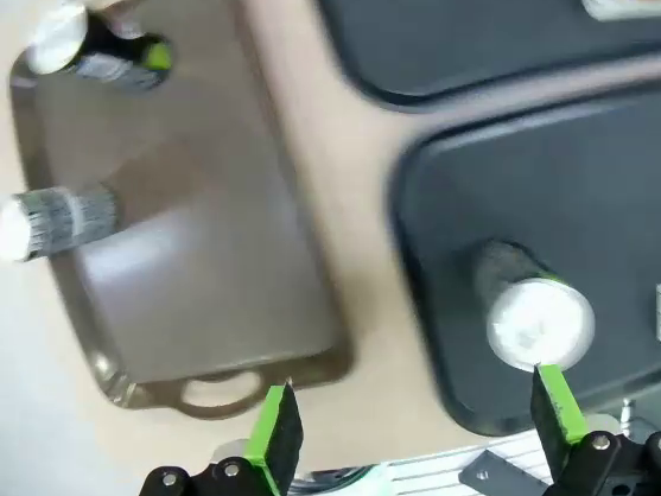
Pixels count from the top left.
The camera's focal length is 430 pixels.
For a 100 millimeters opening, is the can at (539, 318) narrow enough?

yes

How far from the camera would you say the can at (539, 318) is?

about 220 millimeters

